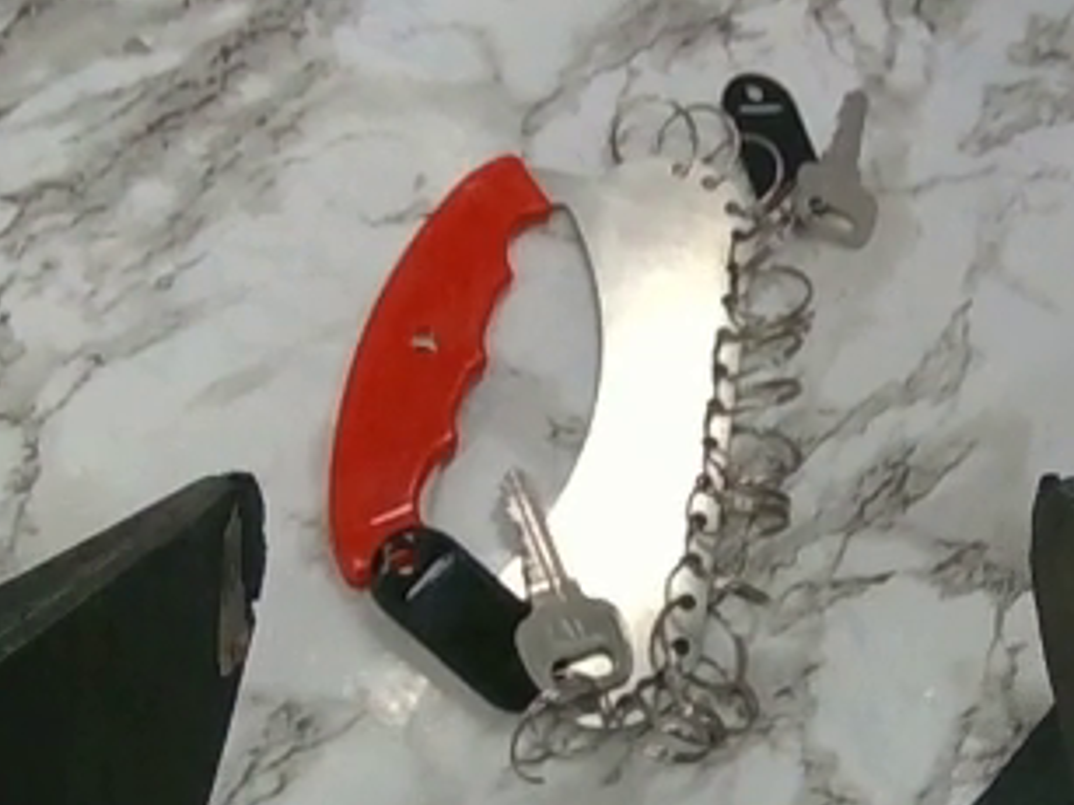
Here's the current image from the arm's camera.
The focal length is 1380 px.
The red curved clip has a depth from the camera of 31.8 cm.
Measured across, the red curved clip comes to 2.9 cm.
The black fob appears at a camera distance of 29.1 cm.
